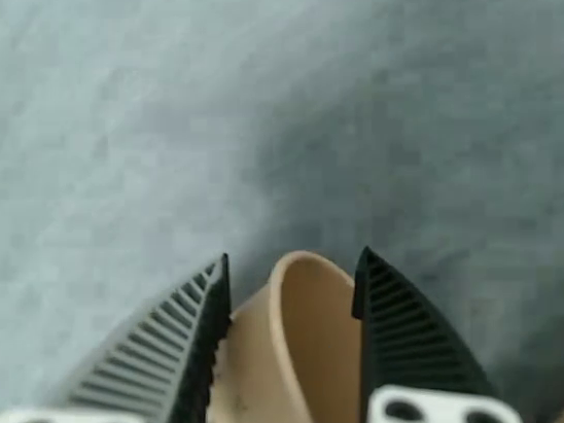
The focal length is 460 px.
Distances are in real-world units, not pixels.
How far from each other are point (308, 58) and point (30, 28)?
0.341ft

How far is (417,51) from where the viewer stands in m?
0.141

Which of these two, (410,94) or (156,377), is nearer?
(156,377)

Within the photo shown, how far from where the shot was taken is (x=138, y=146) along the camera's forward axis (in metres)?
0.163

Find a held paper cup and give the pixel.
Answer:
(303, 353)

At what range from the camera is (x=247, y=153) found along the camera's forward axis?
6.12 inches

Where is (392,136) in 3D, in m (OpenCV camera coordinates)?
(0.034, -0.023, 0.145)

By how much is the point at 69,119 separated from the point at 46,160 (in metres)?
0.018

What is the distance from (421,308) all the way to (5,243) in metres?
0.156

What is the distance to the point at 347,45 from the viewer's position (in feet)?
0.476

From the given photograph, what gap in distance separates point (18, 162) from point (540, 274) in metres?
0.183

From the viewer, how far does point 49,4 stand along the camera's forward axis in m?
0.165

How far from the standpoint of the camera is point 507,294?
0.143m

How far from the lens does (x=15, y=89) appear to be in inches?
6.73

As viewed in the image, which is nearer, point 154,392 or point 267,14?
point 154,392

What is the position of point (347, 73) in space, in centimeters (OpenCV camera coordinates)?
(2.1, -4.3, 14.6)

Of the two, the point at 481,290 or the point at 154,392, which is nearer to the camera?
the point at 154,392

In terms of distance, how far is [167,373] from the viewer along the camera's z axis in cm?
8.7
